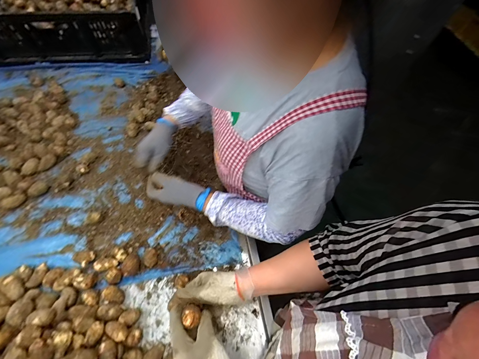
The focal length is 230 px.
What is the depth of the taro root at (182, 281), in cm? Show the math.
Edge pixels: (174, 281), (189, 281)
Real size ≈ 3.7 cm
Size in pixels = 189 − 174 = 15 px
Depth = focal length × real size / size in pixels = 230 × 3.7 / 15 = 56.7 cm
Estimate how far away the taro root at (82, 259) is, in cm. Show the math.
Edge pixels: (77, 262), (92, 250)
Real size ≈ 4.9 cm
Size in pixels = √((92 − 77)² + (262 − 250)²) = 19 px
Depth = focal length × real size / size in pixels = 230 × 4.9 / 19 = 59.3 cm
